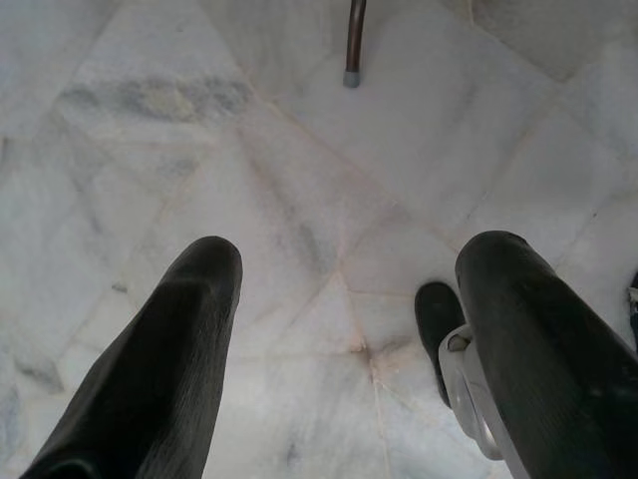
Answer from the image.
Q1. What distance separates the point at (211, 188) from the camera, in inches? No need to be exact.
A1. 26 inches

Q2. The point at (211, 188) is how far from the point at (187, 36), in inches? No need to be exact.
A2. 10 inches

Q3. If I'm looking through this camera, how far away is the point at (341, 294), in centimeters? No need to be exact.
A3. 62 centimeters

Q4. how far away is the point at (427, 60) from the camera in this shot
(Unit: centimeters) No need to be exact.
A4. 60 centimeters

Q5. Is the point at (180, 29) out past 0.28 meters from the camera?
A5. Yes

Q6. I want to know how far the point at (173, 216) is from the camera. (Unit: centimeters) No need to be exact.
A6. 67 centimeters

